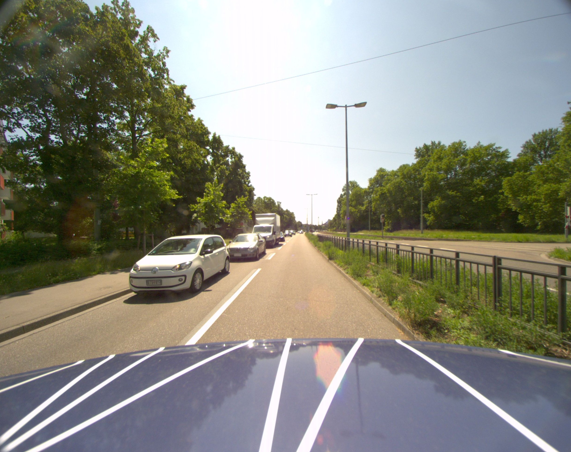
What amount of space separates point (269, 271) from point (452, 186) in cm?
6317

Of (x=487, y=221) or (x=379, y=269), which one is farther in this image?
(x=487, y=221)

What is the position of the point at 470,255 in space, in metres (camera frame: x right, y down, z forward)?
(11.17, 1.78, 12.55)

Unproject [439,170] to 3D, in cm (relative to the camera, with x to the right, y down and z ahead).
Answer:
(4001, -1442, 5477)

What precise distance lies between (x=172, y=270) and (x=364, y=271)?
5035 mm

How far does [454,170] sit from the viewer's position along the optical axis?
52661 millimetres

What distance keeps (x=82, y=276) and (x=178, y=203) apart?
2151 centimetres

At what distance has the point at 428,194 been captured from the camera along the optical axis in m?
58.6

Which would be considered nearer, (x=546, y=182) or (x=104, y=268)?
(x=104, y=268)

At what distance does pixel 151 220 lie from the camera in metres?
10.5

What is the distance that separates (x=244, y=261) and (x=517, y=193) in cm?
4894

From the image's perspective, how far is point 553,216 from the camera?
3520cm

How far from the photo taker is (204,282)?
5.93m

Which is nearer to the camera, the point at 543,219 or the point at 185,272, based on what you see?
the point at 185,272

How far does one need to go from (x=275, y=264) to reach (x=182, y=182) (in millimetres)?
17456

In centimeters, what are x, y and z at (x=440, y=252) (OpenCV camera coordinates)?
(1046, 181, 1413)

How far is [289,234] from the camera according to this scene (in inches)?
2077

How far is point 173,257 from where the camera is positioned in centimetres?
606

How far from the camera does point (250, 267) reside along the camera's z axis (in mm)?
9694

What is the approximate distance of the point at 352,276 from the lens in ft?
19.7

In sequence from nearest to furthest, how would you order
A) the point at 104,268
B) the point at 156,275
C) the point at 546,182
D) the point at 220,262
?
the point at 156,275, the point at 220,262, the point at 104,268, the point at 546,182

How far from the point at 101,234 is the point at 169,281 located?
49.5 ft

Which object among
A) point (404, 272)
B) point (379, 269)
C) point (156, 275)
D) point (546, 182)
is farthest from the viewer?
point (546, 182)
